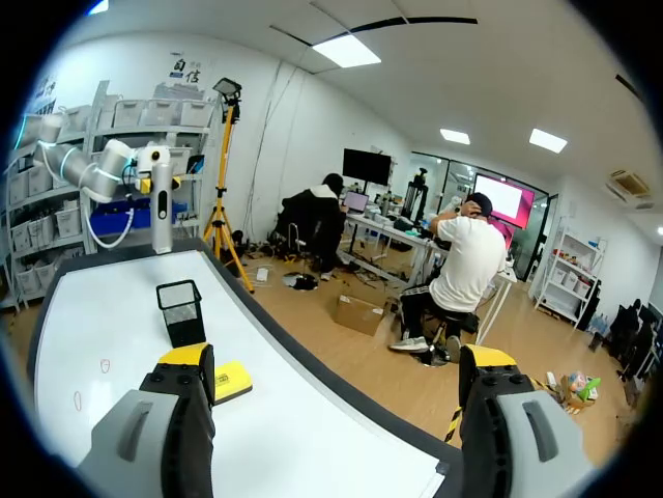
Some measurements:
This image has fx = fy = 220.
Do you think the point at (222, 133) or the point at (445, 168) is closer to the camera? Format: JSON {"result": "point at (222, 133)"}
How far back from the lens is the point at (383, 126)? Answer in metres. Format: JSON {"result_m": 4.13}
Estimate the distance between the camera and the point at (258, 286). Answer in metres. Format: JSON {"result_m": 1.94}
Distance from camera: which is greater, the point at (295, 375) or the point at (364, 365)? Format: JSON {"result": "point at (364, 365)"}
